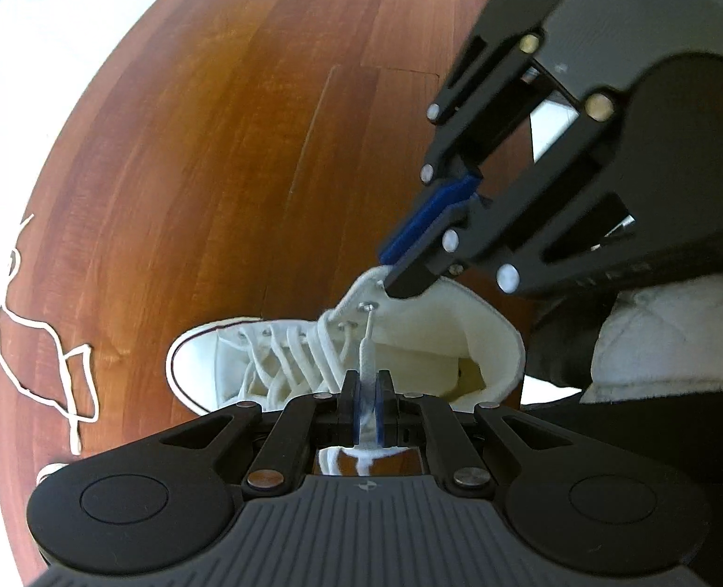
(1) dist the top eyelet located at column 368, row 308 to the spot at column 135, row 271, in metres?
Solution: 0.270 m
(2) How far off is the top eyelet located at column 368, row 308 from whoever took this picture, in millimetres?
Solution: 179 mm
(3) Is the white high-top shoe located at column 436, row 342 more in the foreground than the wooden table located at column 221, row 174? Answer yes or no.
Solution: yes
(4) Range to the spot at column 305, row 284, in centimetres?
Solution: 29.1 cm
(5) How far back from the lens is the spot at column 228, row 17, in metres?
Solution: 0.396 m
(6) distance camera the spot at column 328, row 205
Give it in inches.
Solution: 12.0 in
